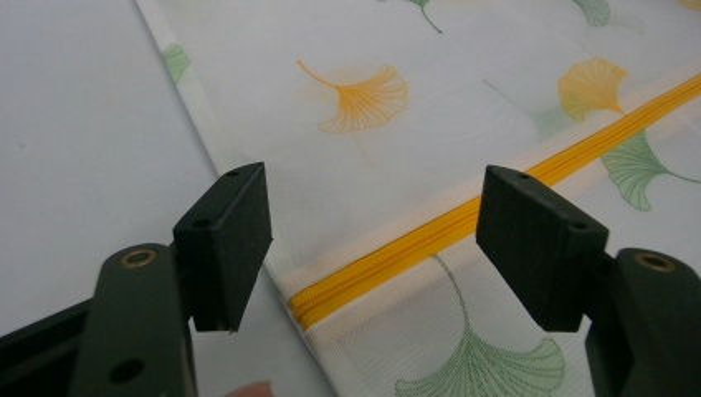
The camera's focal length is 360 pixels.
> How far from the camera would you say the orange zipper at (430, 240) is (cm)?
14.0 centimeters.
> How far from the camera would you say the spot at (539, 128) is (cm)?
17.6 centimeters.
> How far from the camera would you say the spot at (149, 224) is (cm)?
13.9 centimeters.
